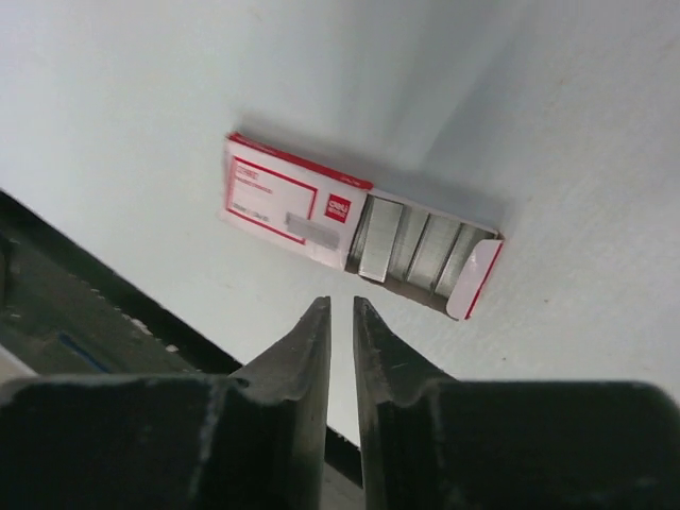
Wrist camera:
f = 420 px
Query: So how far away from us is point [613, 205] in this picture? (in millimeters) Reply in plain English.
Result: From the viewpoint of this photo, point [613, 205] is 143 millimeters away.
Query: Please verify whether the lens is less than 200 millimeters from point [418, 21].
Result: Yes.
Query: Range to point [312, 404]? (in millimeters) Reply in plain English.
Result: The camera sees point [312, 404] at a depth of 84 millimeters.
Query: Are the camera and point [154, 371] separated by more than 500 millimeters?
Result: No.
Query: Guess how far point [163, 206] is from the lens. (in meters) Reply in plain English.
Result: The depth of point [163, 206] is 0.220 meters.
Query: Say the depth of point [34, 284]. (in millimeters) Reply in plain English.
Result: Point [34, 284] sits 285 millimeters from the camera.
